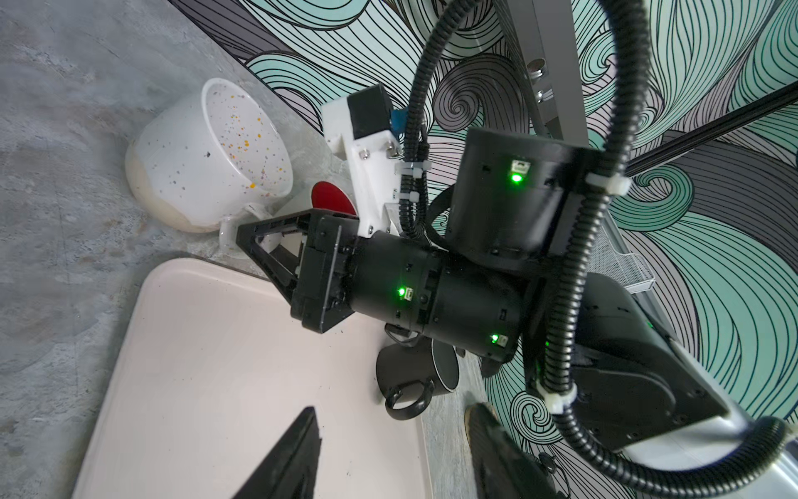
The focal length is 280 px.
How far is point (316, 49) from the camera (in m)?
0.460
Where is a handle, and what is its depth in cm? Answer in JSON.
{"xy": [414, 409], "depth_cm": 34.1}
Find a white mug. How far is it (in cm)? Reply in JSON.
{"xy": [206, 160], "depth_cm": 18.7}
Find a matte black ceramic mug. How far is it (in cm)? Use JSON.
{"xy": [417, 371], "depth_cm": 37.6}
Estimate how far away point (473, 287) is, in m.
0.157
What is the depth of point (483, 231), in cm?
14.0
